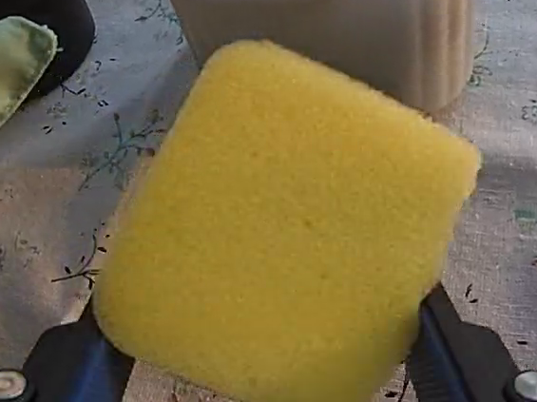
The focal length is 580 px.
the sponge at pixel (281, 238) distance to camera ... 10.2cm.
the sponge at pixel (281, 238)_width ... 5.7cm.
